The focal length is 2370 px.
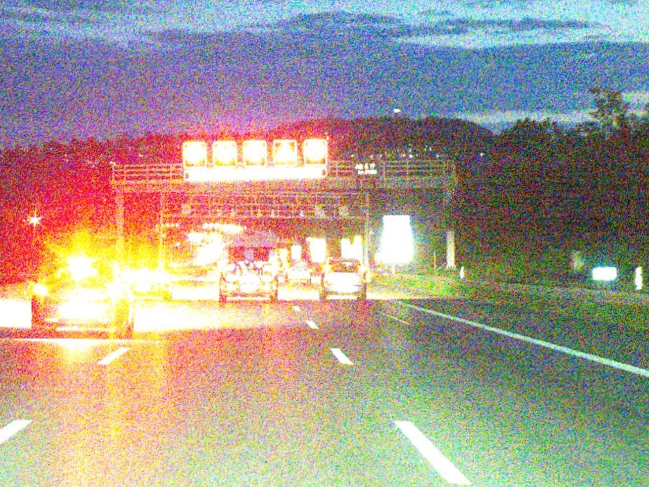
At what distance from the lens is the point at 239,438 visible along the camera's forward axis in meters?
19.5

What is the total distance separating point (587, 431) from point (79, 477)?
20.2 ft

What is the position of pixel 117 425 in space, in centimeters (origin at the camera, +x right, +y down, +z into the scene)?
(-184, 161, 2099)

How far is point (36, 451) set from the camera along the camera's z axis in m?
18.1

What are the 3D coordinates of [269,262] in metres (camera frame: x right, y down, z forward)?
(-1.83, 0.65, 79.31)

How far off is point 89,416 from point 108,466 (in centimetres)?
532

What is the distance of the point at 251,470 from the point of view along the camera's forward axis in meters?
16.8

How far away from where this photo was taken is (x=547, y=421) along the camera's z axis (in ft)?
72.7

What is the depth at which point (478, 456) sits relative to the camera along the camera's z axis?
1807 cm

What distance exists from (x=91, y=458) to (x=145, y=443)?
1524 mm

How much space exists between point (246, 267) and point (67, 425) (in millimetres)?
58479

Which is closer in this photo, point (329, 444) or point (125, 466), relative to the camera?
point (125, 466)

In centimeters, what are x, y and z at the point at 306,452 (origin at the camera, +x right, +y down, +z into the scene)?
(-14, 161, 1839)

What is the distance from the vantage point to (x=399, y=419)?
72.5 feet

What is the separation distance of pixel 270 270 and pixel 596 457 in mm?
61260

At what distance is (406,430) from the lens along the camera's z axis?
20578mm

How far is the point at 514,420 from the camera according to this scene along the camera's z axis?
22097 millimetres

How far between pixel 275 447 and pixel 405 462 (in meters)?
1.53

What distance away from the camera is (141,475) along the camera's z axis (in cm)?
1626
